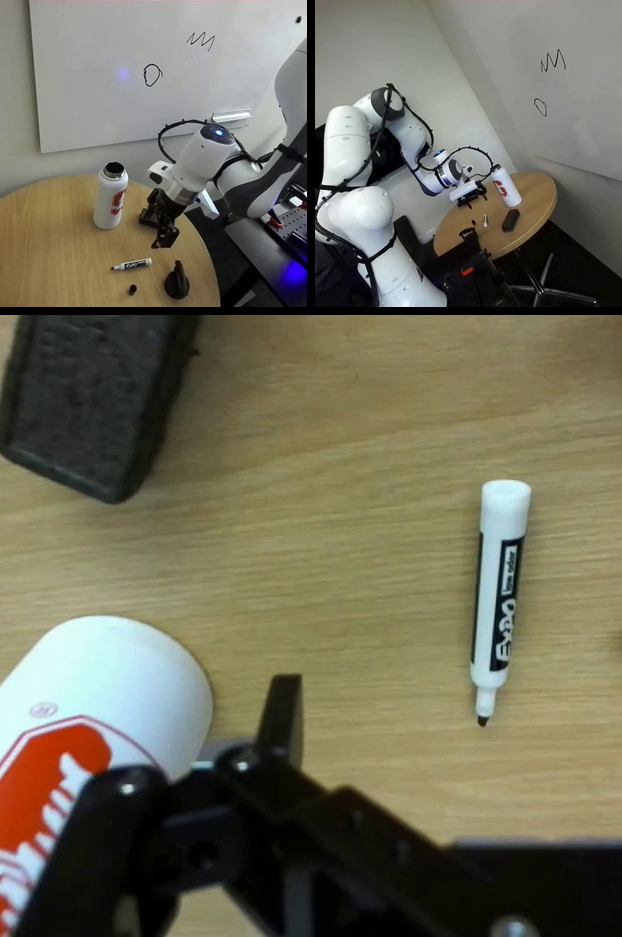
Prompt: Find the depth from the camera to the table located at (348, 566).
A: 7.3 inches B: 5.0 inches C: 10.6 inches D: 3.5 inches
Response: C

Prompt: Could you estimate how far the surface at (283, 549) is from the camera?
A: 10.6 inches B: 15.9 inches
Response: A

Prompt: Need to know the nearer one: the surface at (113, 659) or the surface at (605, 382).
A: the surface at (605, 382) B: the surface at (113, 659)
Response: A

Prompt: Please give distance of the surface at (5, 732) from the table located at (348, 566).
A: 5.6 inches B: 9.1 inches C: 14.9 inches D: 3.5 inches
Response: A

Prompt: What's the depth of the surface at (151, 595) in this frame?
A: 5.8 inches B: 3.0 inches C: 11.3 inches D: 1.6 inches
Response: C

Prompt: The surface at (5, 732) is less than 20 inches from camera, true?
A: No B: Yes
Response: B

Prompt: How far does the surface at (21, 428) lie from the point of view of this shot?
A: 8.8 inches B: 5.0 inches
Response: A

